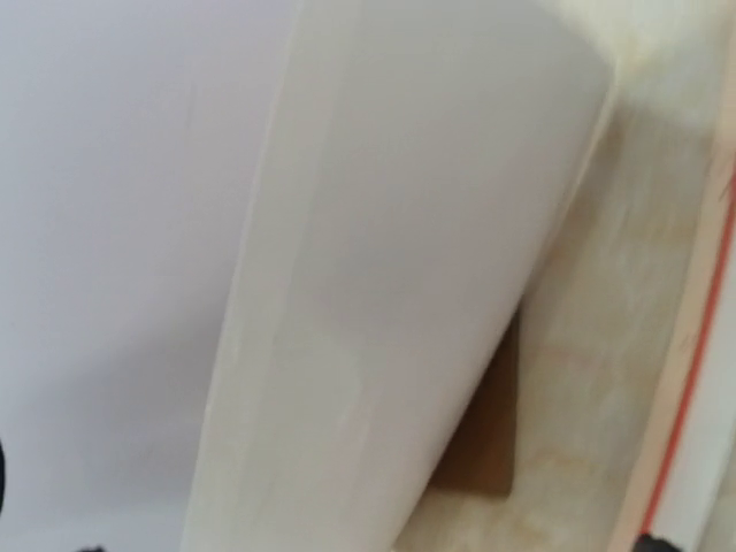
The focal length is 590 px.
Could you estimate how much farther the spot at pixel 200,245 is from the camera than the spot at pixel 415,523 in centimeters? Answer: 27.6
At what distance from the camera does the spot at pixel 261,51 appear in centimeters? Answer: 73.5
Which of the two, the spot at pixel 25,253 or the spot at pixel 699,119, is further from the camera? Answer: spot at pixel 25,253
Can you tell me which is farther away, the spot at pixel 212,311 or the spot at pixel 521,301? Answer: spot at pixel 212,311
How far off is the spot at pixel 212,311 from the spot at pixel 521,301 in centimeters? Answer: 45.3
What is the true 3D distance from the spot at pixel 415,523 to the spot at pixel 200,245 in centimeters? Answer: 43.8
